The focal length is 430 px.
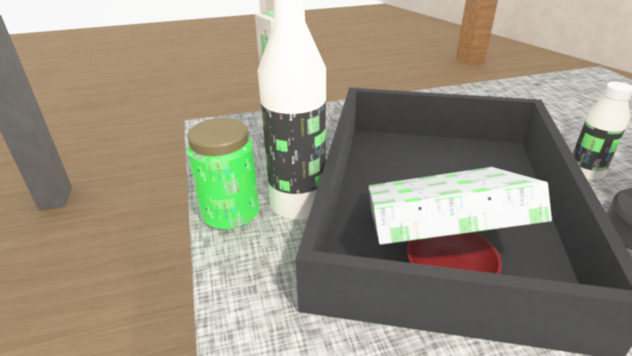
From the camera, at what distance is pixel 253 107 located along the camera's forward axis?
2680 mm

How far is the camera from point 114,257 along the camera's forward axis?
5.317 ft

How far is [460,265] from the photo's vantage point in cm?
47.8

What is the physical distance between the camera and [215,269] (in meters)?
0.487

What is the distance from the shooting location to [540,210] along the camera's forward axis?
1.290 feet

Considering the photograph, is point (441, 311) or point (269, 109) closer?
point (441, 311)

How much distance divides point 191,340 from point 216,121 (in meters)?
1.019

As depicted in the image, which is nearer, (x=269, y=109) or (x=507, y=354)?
(x=507, y=354)

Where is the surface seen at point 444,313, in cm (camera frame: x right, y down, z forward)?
(11.9, 12.5, 39.8)

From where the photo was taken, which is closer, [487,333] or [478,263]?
[487,333]

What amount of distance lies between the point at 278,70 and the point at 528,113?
0.432 m

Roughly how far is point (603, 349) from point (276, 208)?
0.374m

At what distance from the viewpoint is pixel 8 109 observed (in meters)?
1.600

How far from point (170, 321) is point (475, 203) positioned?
1238mm

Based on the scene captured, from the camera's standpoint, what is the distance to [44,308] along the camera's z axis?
143.1 centimetres

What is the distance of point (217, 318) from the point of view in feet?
1.416

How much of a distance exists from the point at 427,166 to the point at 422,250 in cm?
19.3

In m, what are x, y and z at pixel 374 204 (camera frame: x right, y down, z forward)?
(0.057, 0.026, 0.417)

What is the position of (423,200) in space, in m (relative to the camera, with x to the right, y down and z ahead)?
(0.100, 0.021, 0.401)

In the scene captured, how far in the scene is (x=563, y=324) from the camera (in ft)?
1.239

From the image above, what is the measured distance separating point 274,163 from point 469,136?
36.3 centimetres
